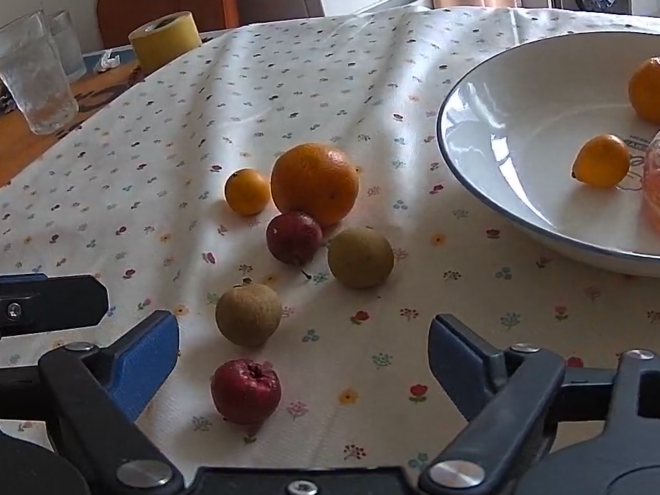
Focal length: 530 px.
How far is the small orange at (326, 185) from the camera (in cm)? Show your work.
True span ≈ 4.3 cm
Opposite edges: (274, 165), (356, 197)
Apparent span = √((356 − 274)² + (197 − 165)²) = 88 px
Depth = focal length × true span ÷ apparent span = 530 × 4.3 ÷ 88 = 25.9 cm
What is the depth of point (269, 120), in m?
0.39
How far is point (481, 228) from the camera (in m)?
0.23
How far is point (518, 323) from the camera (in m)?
0.18
